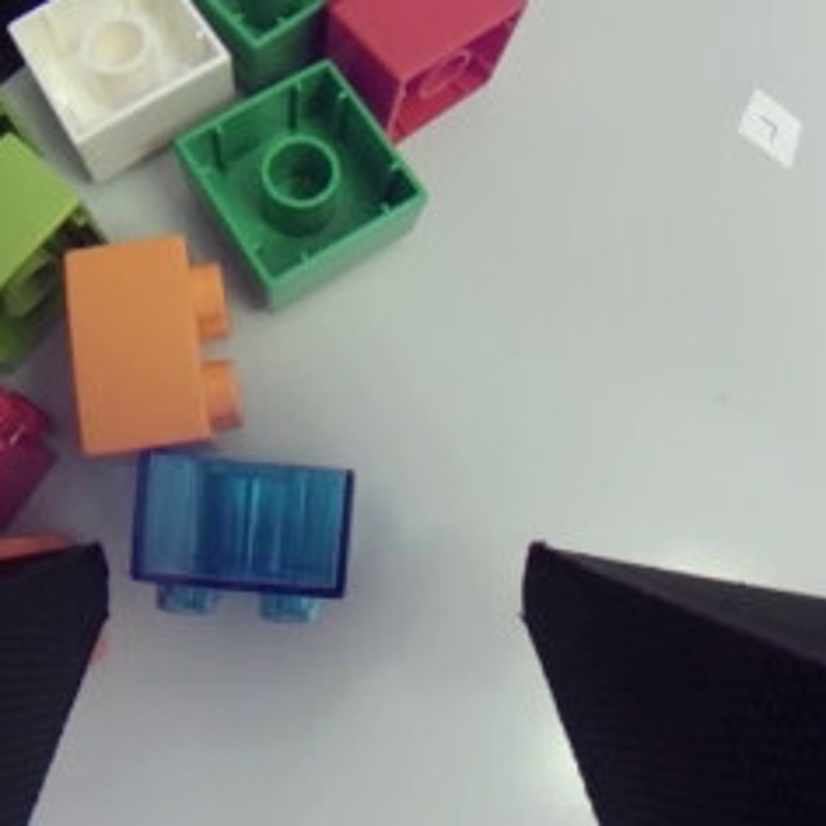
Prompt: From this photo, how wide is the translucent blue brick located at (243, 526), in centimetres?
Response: 1.8cm

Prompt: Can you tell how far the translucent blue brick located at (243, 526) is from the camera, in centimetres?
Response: 11.3cm

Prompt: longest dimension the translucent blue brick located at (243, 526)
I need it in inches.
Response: 1.2in

